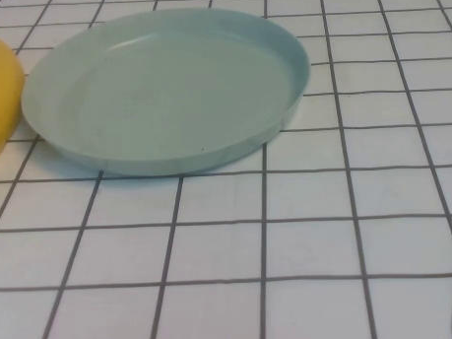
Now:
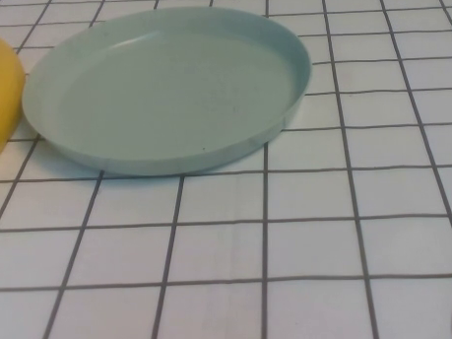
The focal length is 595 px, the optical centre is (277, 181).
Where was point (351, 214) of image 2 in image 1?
[349, 214]
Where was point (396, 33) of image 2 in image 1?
[394, 35]
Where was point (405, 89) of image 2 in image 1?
[403, 89]
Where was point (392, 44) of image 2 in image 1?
[390, 45]
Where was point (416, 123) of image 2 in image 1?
[414, 124]
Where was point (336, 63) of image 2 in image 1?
[334, 64]
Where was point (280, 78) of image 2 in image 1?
[278, 79]
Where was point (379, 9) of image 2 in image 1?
[377, 10]
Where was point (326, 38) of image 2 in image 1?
[324, 39]
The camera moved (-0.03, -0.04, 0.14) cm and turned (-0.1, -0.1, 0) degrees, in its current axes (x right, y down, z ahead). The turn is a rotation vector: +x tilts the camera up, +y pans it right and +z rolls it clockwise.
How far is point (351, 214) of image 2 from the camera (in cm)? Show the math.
Match in image 1: (349, 214)
Lens distortion: small
Corrected for the turn = (349, 214) rotated by (0.1, 0.1, 0) degrees = (350, 213)
Parallax in x = 350 - 351 = -1 px, too small to triangulate
Depth by eye: about 33.1 cm
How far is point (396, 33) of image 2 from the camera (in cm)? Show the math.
Match in image 1: (394, 35)
Lens distortion: small
Corrected for the turn = (394, 35) rotated by (0.1, 0.1, 0) degrees = (395, 34)
Parallax in x = 395 - 396 = -1 px, too small to triangulate
Depth by eye: about 48.9 cm
